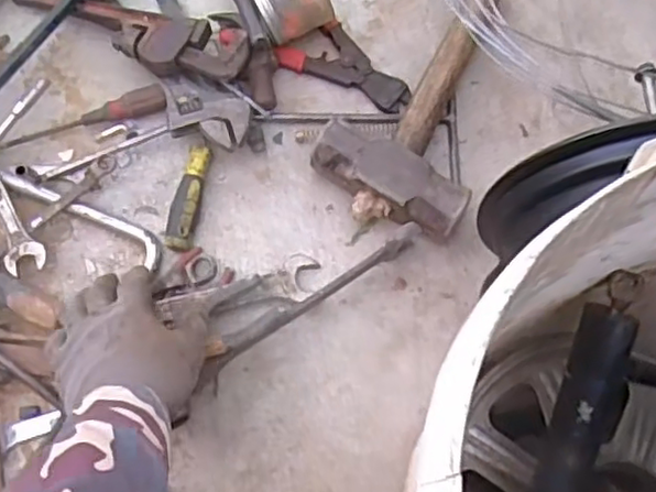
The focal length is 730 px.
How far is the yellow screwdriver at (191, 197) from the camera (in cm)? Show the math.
Edges: (201, 142), (178, 252)
Actual size across the view ≈ 10.6 cm
Size in pixels = √((201 - 178)² + (252 - 142)²) = 112 px
Depth = focal length × actual size / size in pixels = 730 × 10.6 / 112 = 69.1 cm
